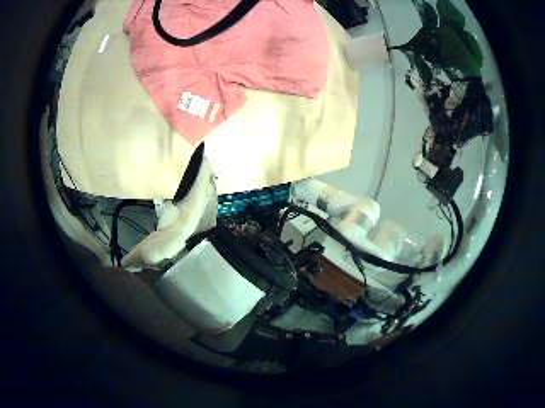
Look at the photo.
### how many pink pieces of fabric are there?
there's one pink piece of fabric.

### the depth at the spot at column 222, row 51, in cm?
23.3 cm.

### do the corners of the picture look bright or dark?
they're dark, since the view is a round fisheye circle with black around it.

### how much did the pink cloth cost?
can't tell from a photo

